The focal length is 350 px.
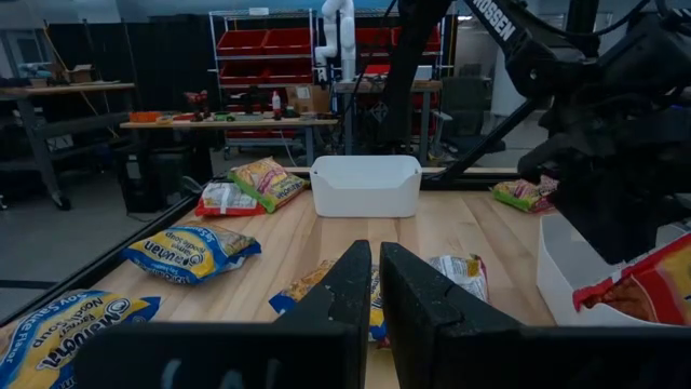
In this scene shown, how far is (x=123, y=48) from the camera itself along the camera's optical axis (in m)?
4.00

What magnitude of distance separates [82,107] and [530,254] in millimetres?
4488

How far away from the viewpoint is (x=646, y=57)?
1.048ft

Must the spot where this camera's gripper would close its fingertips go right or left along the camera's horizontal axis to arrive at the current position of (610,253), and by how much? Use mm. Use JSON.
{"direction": "right", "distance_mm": 223}

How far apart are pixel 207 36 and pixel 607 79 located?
196.43 inches

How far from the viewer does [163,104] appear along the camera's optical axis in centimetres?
422.3

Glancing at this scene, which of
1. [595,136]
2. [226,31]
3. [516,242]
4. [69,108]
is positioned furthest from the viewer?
[226,31]

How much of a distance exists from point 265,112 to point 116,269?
3.08m

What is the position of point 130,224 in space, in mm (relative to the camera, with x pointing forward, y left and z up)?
(2894, 1817, -221)

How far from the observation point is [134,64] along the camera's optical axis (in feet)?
13.33

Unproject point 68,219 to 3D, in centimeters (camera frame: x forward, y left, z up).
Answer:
(301.5, 243.6, -19.3)

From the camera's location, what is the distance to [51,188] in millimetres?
3280

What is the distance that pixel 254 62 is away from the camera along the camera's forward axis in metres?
4.79

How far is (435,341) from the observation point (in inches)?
2.42

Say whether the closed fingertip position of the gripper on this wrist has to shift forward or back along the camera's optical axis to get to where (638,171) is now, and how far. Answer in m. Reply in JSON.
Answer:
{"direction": "forward", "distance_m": 0.187}

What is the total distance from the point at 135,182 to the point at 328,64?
1994mm

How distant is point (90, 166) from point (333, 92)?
2.96 meters

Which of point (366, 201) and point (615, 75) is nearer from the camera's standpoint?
point (615, 75)

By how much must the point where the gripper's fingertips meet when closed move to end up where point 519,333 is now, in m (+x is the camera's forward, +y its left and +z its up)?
(-0.071, -0.009, 0.004)

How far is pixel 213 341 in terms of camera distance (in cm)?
3.5

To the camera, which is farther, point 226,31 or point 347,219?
point 226,31

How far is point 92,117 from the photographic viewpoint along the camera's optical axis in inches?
136.94

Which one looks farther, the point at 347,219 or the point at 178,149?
the point at 178,149

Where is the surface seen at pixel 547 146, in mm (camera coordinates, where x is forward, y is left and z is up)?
(314, -181, 46)

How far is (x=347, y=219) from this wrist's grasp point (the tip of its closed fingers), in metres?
0.51

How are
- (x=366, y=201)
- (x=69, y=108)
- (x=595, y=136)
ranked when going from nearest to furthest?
(x=595, y=136) → (x=366, y=201) → (x=69, y=108)

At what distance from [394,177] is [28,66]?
4.64 m
